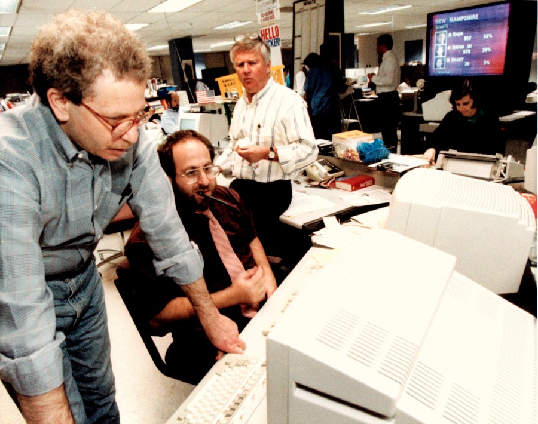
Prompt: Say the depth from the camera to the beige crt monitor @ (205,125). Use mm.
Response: 2795 mm.

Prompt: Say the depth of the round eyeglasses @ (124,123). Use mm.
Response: 947 mm.

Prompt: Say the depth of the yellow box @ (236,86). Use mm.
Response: 2773 mm.

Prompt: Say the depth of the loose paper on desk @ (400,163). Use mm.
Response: 1921 mm.

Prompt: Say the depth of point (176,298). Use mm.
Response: 1259 mm.

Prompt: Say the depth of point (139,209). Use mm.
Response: 1120 mm.

